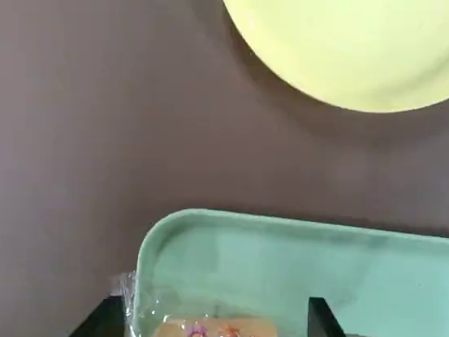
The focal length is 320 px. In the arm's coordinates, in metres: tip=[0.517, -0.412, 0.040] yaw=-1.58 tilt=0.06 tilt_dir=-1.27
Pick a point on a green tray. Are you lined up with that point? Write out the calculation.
Green tray: pixel (414, 292)
Going straight down, the gripper lands at: (218, 274)
Error right in the picture ≈ 0.125 m
Error up in the picture ≈ -0.015 m
Picture right, in the arm's axes = (cos(yaw), sin(yaw)) = (cos(-1.58), sin(-1.58)) = (-0.009, -1.000)
Picture up, in the arm's axes = (-sin(yaw), cos(yaw)) = (1.000, -0.009)
Move = error right · picture right + error up · picture up = 0.125 · (-0.009, -1.000) + (-0.015) · (1.000, -0.009) = (-0.016, -0.125) m
Goal = tip + move = (0.517, -0.412) + (-0.016, -0.125) = (0.501, -0.537) m
Distance to move = √((-0.016)² + (-0.125)²) = 0.126 m
Lined up (within 0.02 m)? 0.126 ≥ 0.02, so no
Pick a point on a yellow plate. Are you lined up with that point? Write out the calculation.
Yellow plate: pixel (373, 56)
Going straight down, the gripper lands at: (218, 274)
Error right in the picture ≈ 0.091 m
Error up in the picture ≈ 0.129 m
Picture right, in the arm's axes = (cos(yaw), sin(yaw)) = (cos(-1.58), sin(-1.58)) = (-0.009, -1.000)
Picture up, in the arm's axes = (-sin(yaw), cos(yaw)) = (1.000, -0.009)
Move = error right · picture right + error up · picture up = 0.091 · (-0.009, -1.000) + 0.129 · (1.000, -0.009) = (0.128, -0.092) m
Goal = tip + move = (0.517, -0.412) + (0.128, -0.092) = (0.645, -0.504) m
Distance to move = √(0.128² + (-0.092)²) = 0.158 m
Lined up (within 0.02 m)? 0.158 ≥ 0.02, so no
